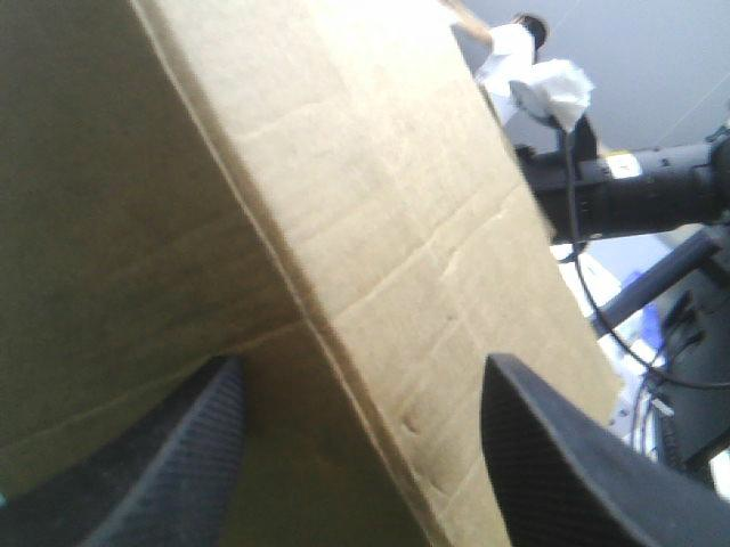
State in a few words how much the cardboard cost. Can't tell from the photo.
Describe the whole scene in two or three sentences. A large piece of creased brown cardboard fills much of the view, running diagonally with a bright face and a shaded one. Two dark, blurry gripper fingers reach in from the bottom edge. Behind the cardboard on the right are a black robot arm, a dangling cable and a pale grey background.
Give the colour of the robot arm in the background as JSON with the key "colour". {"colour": "black"}
What's the spatial distance between the spot at (341,205) and the spot at pixel (394,251), in millimeters? Number only. 21
how far behind the spot at pixel (242,487), depth-wise, is the spot at pixel (374,168), in millimeters? Number only. 22
